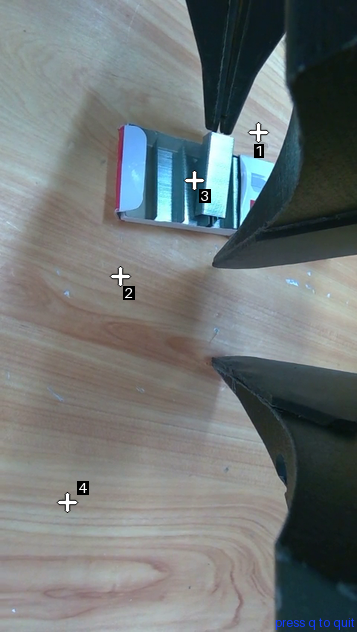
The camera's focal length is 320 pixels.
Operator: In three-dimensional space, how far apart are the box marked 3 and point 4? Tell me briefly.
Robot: It comes to 0.145 meters.
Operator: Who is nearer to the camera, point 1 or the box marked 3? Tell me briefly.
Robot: The box marked 3, it seems.
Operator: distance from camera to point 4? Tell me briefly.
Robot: About 0.122 meters from the camera.
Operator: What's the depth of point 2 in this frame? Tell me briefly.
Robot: 0.138 meters.
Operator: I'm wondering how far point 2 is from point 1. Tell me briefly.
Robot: Approximately 0.112 meters.
